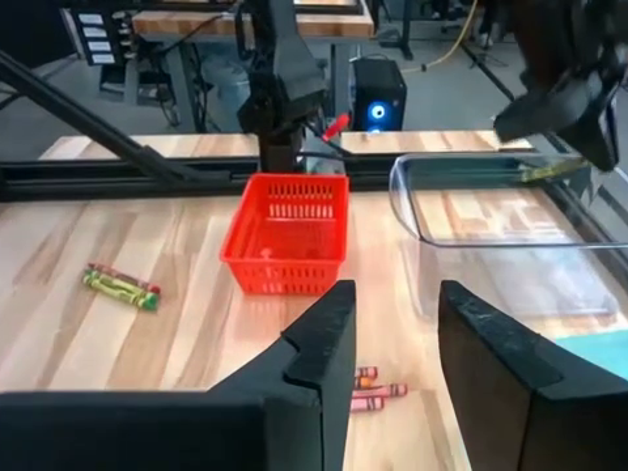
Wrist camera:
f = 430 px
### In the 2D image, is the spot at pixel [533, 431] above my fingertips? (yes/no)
No

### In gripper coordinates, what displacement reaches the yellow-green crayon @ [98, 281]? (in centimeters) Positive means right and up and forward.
[-27.4, -13.7, 27.4]

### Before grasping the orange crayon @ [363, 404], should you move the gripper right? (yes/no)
No

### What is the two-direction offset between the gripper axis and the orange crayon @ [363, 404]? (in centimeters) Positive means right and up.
[-1.2, -18.3]

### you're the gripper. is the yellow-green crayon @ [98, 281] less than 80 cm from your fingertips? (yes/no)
Yes

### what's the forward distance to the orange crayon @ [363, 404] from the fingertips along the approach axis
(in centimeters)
16.1

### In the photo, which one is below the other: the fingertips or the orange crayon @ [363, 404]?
The orange crayon @ [363, 404]

